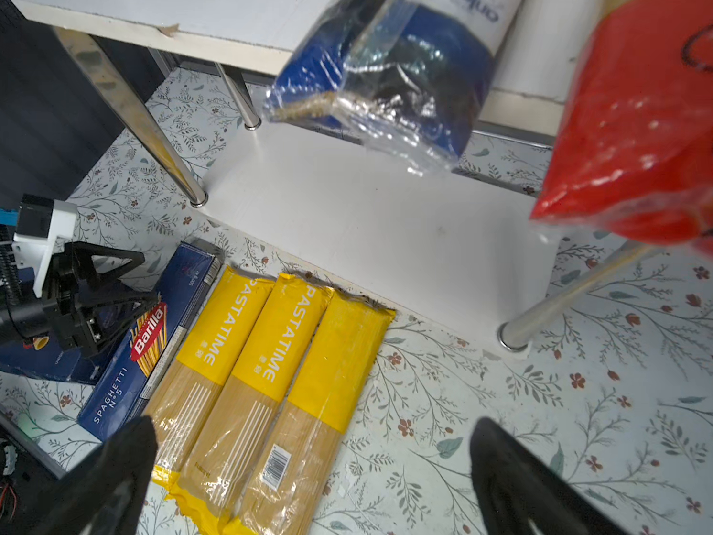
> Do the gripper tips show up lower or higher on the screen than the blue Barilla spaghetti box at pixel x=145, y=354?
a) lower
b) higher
a)
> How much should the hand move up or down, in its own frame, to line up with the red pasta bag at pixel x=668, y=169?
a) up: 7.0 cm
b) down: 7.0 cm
a)
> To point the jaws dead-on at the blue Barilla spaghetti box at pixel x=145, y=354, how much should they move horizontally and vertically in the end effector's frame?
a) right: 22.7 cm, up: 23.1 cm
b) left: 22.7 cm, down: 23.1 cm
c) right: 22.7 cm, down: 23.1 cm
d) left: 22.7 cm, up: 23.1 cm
b)
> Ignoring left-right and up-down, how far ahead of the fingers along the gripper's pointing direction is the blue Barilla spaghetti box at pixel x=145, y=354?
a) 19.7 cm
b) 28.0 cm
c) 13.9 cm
b)
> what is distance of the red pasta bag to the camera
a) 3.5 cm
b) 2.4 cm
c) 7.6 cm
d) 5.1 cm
c)
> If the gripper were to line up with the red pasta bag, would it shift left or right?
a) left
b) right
b)
